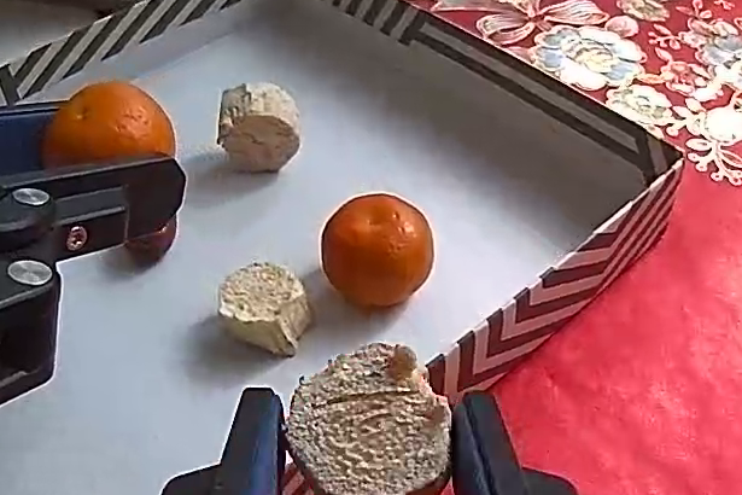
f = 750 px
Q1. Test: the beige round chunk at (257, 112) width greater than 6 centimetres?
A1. No

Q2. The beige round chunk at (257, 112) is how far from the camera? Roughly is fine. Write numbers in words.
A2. Twenty-six centimetres

